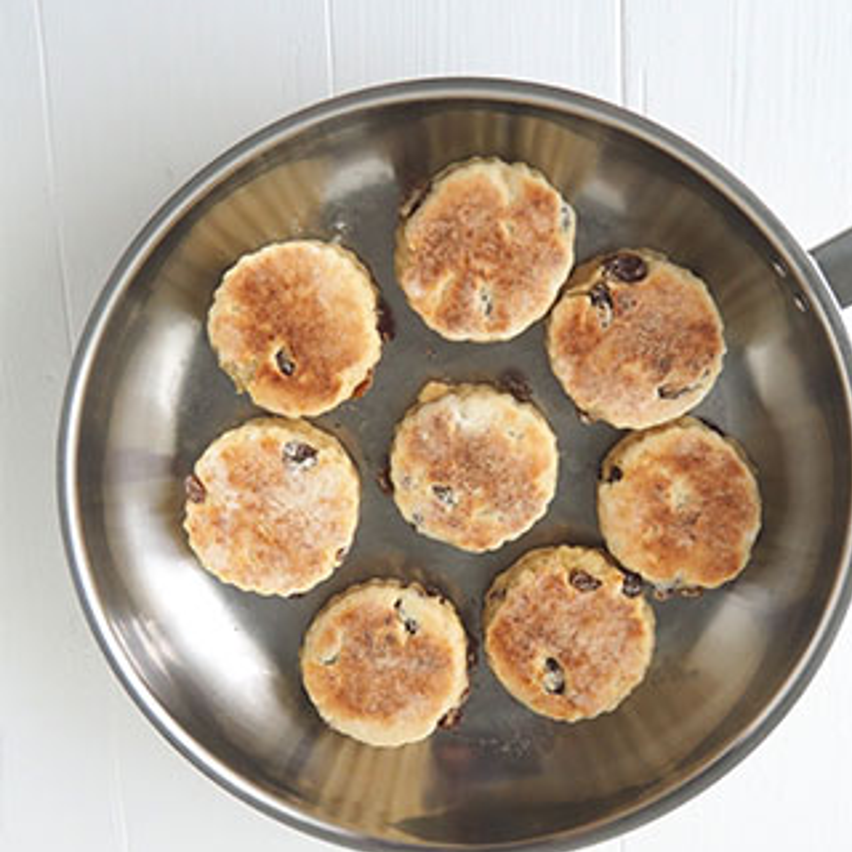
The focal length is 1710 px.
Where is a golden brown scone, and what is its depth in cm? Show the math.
Pixel: (485, 251)
Edges: (429, 326), (539, 174)
Size in the image = √((539 - 429)² + (326 - 174)²) = 188 px
True size ≈ 6.7 cm
Distance = focal length · true size / size in the image = 1710 · 6.7 / 188 = 60.9 cm
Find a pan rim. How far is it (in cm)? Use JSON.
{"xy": [456, 94], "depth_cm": 57.9}
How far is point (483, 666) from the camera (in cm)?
64.5
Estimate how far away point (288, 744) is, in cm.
64.6
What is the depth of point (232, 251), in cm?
62.3
